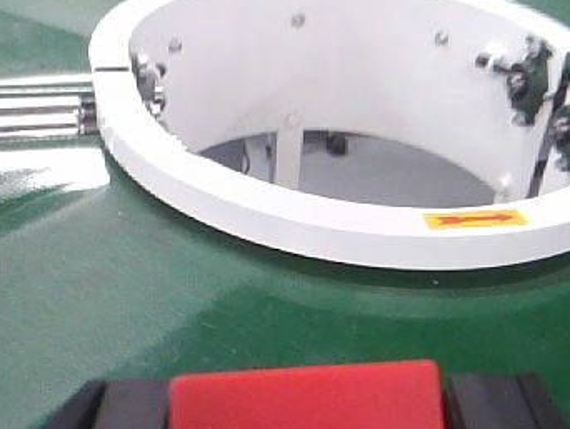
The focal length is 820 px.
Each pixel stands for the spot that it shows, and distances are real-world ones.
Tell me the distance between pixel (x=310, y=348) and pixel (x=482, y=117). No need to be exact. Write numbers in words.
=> six hundred thirty-six millimetres
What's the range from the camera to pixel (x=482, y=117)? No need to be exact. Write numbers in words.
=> one thousand one hundred ten millimetres
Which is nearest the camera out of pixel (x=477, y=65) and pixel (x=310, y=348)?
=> pixel (x=310, y=348)
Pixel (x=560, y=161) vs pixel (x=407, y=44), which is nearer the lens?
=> pixel (x=560, y=161)
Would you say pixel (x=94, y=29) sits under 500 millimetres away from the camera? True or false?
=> false
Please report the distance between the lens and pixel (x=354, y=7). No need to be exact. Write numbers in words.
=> one thousand one hundred fifty-eight millimetres
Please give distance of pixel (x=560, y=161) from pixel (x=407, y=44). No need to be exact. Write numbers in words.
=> three hundred ten millimetres
